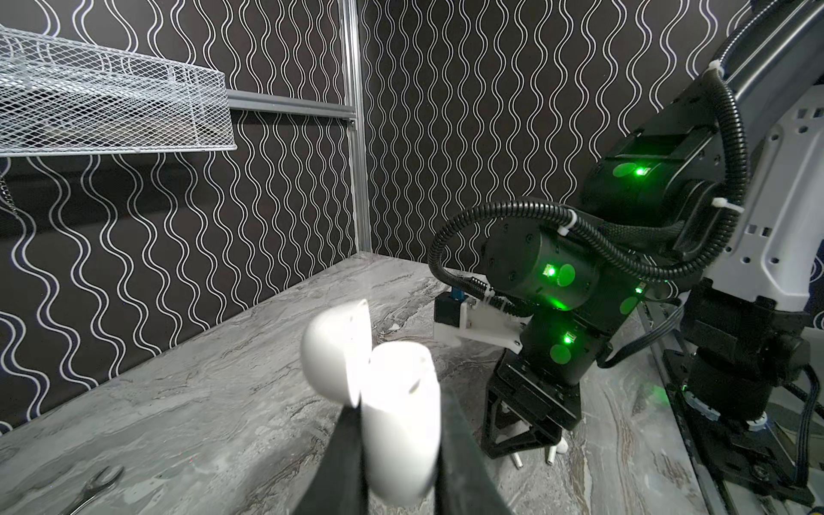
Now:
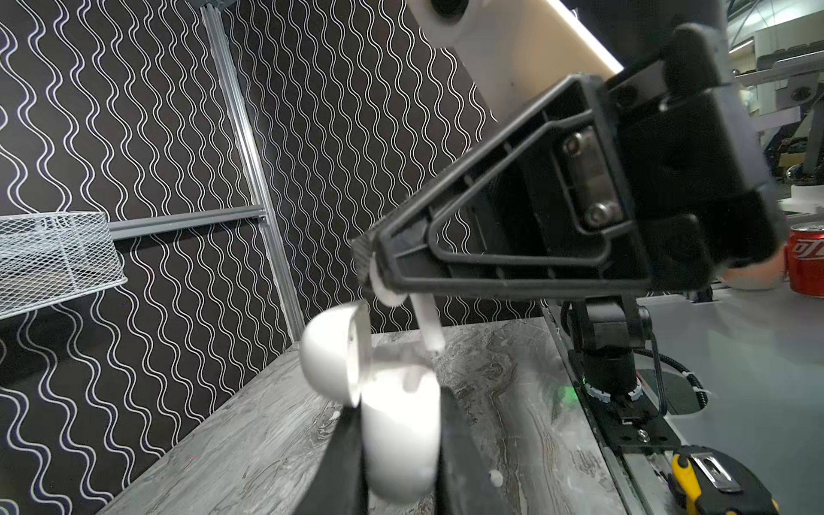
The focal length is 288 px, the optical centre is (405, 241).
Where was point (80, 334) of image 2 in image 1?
[195, 188]
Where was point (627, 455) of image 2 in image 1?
[730, 483]
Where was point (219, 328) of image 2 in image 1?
[300, 218]
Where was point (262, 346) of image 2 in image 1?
[331, 246]
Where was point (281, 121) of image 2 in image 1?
[390, 13]
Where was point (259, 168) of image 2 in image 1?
[358, 66]
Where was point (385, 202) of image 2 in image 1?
[484, 131]
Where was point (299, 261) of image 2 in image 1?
[378, 175]
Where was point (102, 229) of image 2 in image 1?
[219, 93]
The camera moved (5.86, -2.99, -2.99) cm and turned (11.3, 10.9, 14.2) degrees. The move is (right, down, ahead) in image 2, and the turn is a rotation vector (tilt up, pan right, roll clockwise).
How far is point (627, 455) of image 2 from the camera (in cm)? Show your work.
Same point in image 1: (730, 483)
Lens distortion: small, but non-square pixels can throw off triangulation
Estimated depth ≈ 32.7 cm
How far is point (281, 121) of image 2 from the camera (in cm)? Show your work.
Same point in image 1: (390, 13)
Lens distortion: small, but non-square pixels can throw off triangulation
Estimated depth ≈ 82.8 cm
